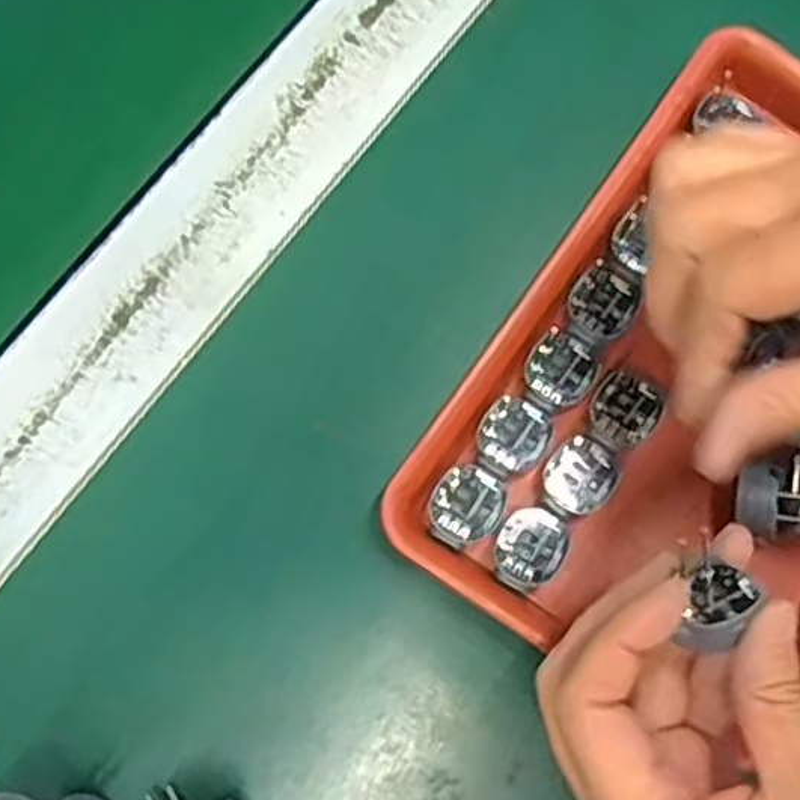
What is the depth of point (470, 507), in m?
0.33
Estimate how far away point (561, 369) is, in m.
0.34
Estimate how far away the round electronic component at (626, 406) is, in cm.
34.2
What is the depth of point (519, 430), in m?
0.33
